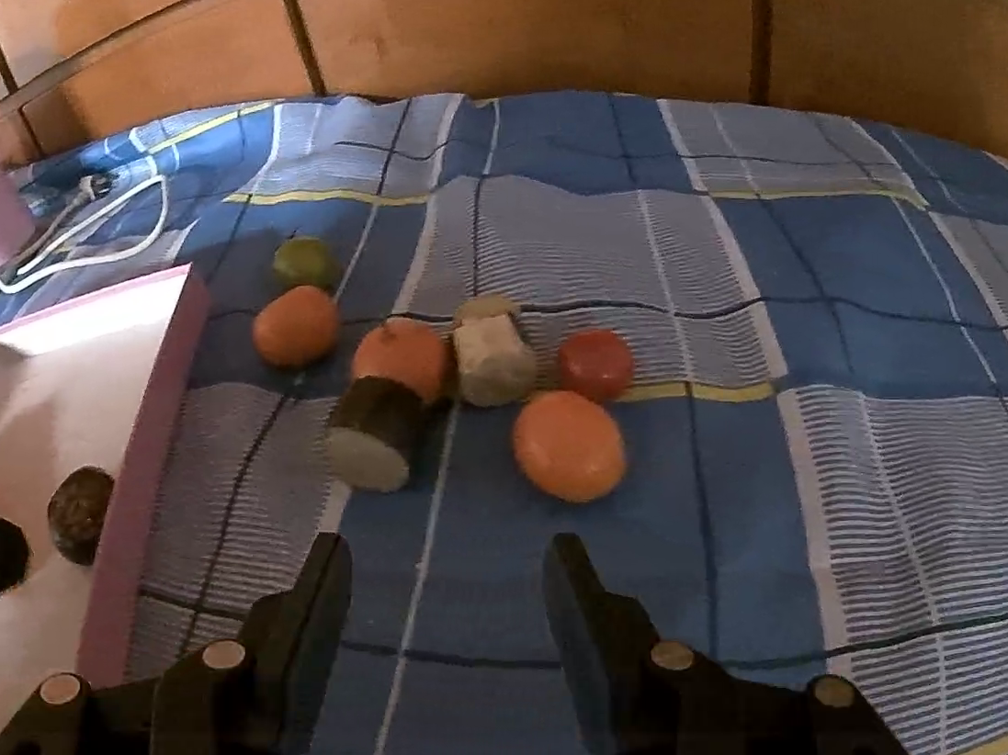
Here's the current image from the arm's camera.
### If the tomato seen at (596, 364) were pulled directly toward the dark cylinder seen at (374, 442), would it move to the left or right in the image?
Left.

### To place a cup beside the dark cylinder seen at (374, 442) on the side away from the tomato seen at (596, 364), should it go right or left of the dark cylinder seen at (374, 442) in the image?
Left.

